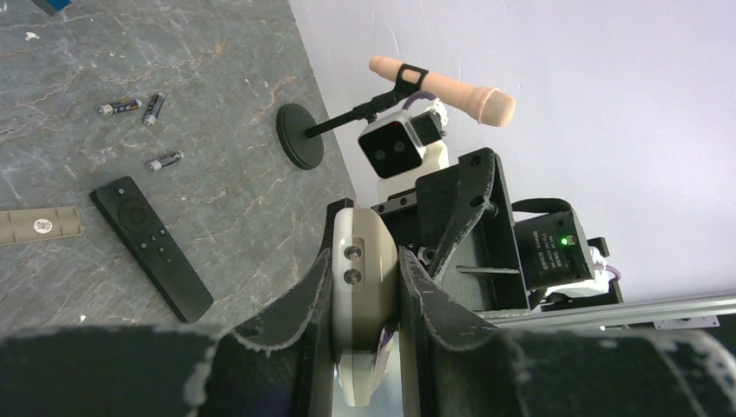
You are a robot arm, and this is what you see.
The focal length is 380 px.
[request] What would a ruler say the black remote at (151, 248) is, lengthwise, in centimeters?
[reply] approximately 15.0 cm
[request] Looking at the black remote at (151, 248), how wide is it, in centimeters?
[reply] approximately 3.6 cm
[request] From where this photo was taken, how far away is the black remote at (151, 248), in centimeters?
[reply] approximately 34.2 cm
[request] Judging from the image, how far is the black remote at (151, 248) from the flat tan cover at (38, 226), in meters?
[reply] approximately 0.083 m
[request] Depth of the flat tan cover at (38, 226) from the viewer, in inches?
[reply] approximately 10.9 in
